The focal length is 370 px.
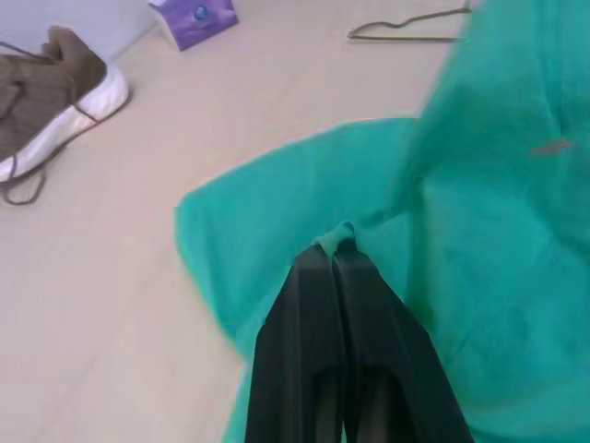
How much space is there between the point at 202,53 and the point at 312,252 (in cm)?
60.0

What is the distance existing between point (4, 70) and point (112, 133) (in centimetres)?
12.8

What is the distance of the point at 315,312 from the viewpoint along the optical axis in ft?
0.219

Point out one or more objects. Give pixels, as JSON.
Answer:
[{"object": "thin wire hanger", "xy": [398, 39]}]

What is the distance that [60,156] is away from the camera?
0.481 metres

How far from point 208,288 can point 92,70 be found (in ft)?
1.383

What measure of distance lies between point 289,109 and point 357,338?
15.93 inches

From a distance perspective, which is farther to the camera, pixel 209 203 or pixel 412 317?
pixel 209 203

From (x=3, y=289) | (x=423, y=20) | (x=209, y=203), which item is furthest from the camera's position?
(x=423, y=20)

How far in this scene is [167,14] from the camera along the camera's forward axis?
578 mm

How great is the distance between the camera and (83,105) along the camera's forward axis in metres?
0.485

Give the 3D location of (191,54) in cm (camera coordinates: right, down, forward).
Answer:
(-17.3, -27.7, 59.4)

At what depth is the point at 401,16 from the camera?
1.690 feet

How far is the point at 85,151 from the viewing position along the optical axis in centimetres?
47.5

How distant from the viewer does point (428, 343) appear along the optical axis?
6.4 centimetres

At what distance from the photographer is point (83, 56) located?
475 millimetres

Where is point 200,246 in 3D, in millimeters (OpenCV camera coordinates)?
(-63, 16, 238)

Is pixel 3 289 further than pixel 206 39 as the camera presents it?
No
